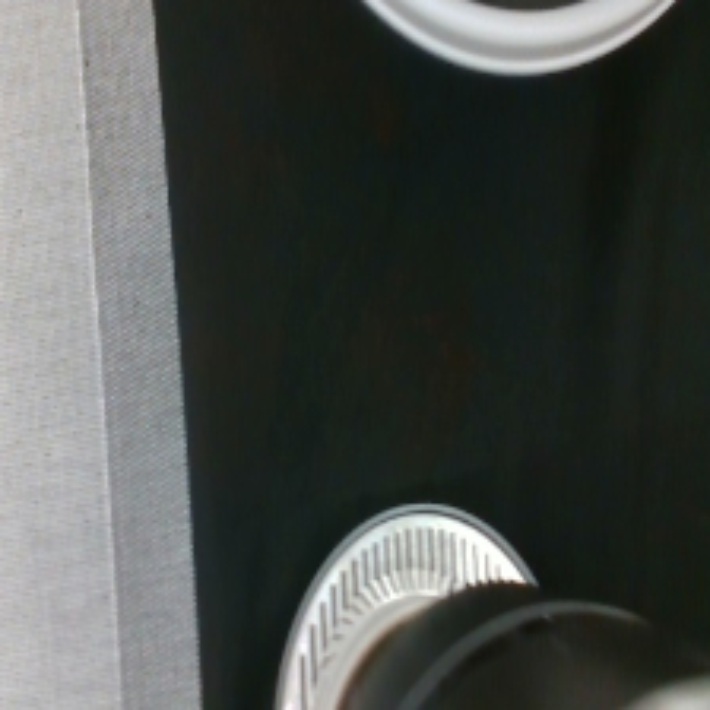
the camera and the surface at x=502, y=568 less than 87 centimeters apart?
yes
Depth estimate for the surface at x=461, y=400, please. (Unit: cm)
43.2 centimeters
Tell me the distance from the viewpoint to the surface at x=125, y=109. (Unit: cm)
43.7 centimeters
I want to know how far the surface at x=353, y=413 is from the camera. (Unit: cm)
42.9 centimeters
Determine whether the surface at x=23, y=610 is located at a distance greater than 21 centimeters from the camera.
yes
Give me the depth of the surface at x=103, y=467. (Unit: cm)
42.2 centimeters
